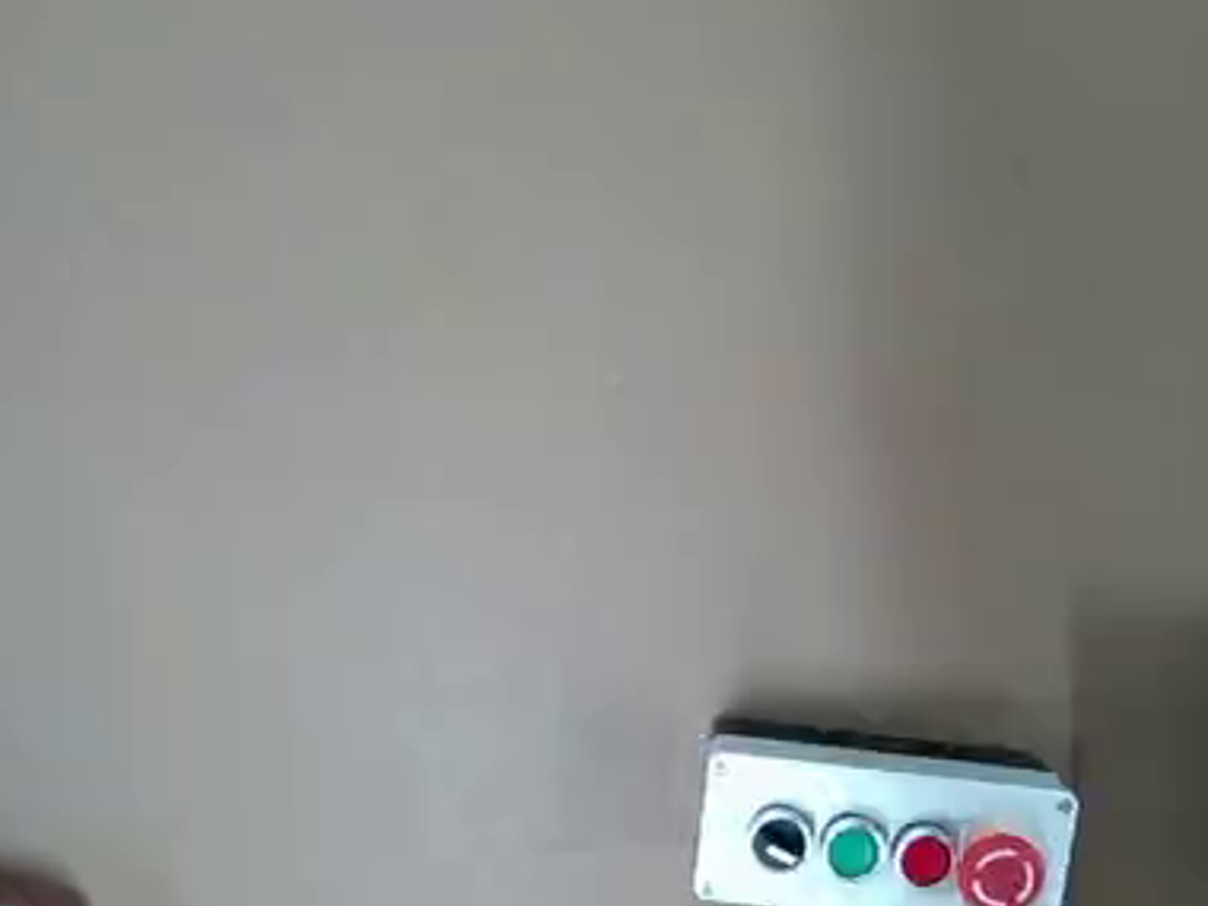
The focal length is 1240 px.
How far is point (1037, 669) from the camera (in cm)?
62.2
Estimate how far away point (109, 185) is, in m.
0.572
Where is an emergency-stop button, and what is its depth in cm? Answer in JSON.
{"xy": [999, 875], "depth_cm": 54.9}
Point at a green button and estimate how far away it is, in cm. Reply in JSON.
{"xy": [853, 853], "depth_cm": 55.5}
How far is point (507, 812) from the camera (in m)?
0.628
